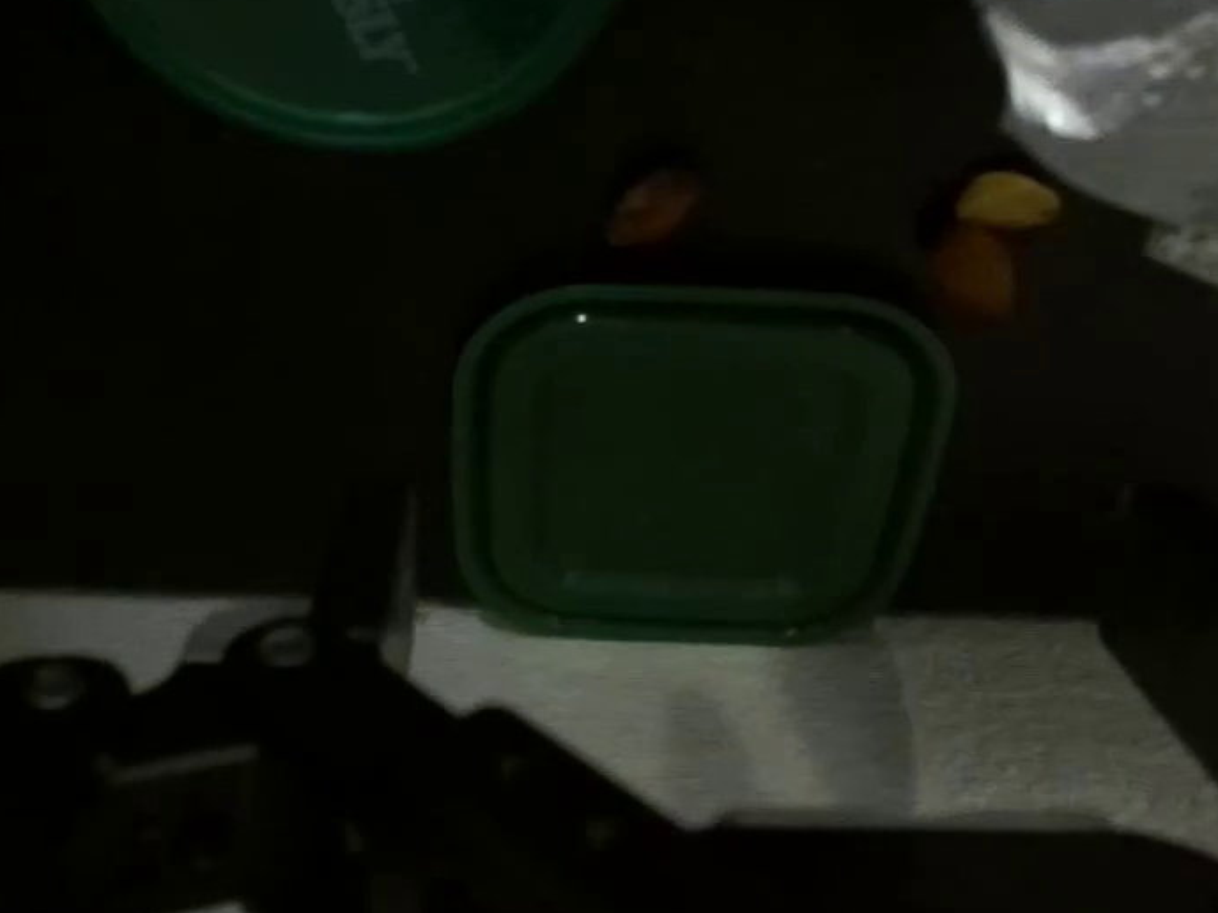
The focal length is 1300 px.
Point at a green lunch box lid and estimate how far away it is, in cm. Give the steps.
Location: (701, 430)
Endpoints: (452, 456), (935, 472)
Apparent span = sqrt((935 - 452)**2 + (472 - 456)**2) = 483 px
Physical span ~ 9.2 cm
Distance from the camera = focal length * physical span / apparent span = 1300 * 9.2 / 483 = 24.8 cm
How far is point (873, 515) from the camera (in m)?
0.256
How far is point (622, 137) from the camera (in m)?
0.209
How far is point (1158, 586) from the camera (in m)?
0.148
